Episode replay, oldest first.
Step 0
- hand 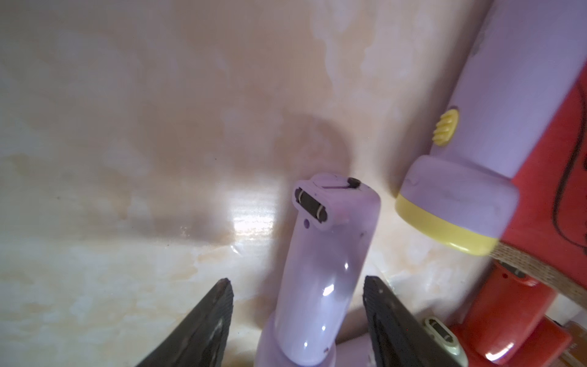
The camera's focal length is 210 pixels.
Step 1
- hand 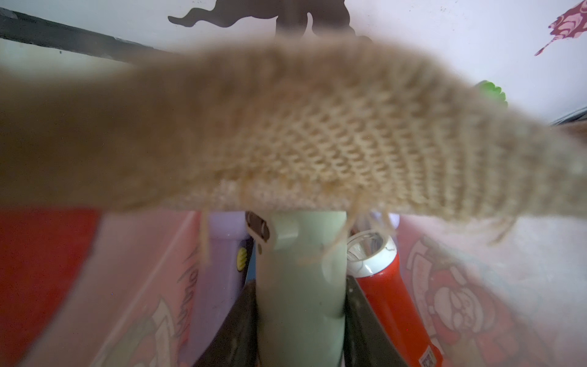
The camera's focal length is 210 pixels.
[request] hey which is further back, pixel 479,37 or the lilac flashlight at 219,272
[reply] Pixel 479,37.
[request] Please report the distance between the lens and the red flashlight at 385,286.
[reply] 16.3 cm.
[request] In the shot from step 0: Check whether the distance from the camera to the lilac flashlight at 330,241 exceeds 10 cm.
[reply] No.
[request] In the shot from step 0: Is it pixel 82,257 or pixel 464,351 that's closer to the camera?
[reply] Pixel 82,257.
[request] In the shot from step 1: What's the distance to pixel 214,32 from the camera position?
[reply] 23.8 cm.
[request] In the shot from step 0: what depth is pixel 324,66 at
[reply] 8.7 cm.
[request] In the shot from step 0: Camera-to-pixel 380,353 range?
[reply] 7.7 cm.
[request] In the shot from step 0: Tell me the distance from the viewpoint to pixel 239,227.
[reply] 10.5 cm.
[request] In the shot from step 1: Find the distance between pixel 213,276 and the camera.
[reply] 15.7 cm.
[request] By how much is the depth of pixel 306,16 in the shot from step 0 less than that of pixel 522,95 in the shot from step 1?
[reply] 29.3 cm.
